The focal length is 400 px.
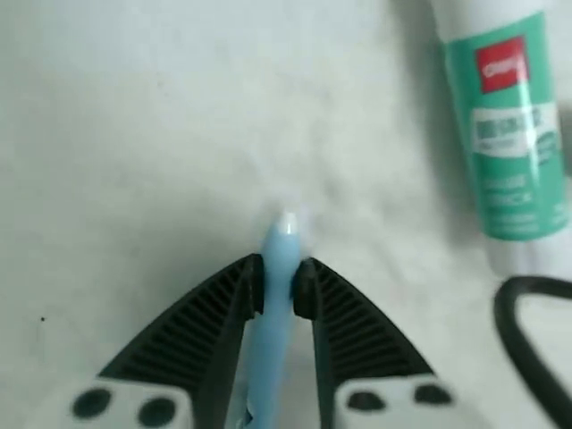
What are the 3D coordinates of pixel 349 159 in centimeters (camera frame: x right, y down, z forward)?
(1.8, -1.8, 13.3)

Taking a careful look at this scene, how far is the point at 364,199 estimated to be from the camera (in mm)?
138

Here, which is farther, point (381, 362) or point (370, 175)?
point (370, 175)

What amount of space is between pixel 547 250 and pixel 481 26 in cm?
7.0

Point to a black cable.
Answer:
[507,315]

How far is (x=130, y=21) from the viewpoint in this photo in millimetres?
122

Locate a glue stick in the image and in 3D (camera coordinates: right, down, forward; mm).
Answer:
[506,124], at (59, -25, 113)

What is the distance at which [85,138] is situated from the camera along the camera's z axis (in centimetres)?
13.1

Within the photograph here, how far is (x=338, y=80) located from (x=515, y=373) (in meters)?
0.132

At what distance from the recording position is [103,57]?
12.6cm

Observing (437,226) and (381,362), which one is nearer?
(381,362)

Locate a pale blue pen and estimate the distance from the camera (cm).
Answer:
(279, 304), 13.9 cm

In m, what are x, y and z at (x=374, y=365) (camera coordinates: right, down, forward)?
(0.017, 0.033, 0.087)

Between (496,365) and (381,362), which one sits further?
(496,365)

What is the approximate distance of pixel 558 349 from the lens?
150 millimetres

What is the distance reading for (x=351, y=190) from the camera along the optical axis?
0.137 m

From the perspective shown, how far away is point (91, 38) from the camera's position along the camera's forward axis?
12.4 centimetres

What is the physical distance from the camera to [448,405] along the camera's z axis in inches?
2.92

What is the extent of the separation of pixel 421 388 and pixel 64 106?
0.421 feet
